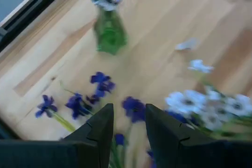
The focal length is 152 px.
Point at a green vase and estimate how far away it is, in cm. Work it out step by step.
Position in the image: (109, 34)
Edge pixels: (95, 32), (123, 27)
Span in pixels = √((123 - 95)² + (32 - 27)²) = 28 px
Real span ≈ 5.4 cm
Depth = focal length × real span / span in pixels = 152 × 5.4 / 28 = 29.3 cm
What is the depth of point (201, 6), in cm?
29.7
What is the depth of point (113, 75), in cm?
28.0
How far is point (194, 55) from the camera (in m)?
0.285
